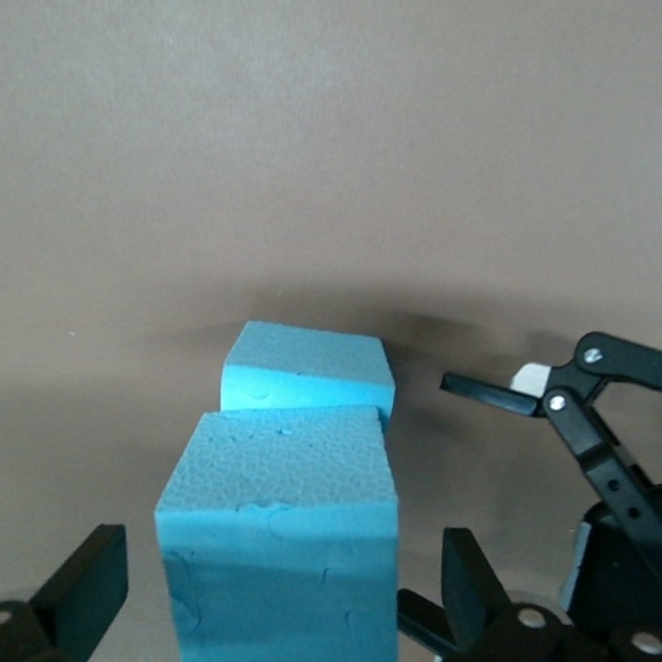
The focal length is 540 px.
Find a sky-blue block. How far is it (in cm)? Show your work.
Location: (277, 513)
Edges: (157, 534), (396, 534)
Size in the image = 396 - 157 = 239 px
Physical size ~ 5.4 cm
Distance from the camera = focal length * physical size / size in the image = 540 * 5.4 / 239 = 12.2 cm
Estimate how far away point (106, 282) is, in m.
0.230
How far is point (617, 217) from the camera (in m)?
0.223
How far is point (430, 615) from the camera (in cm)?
19.8
